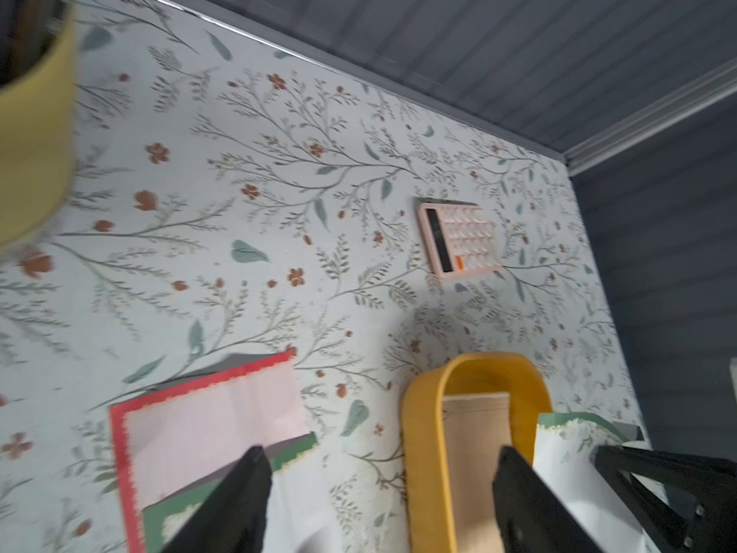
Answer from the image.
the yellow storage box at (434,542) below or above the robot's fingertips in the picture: below
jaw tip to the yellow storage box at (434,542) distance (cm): 24.9
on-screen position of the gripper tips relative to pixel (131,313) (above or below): below
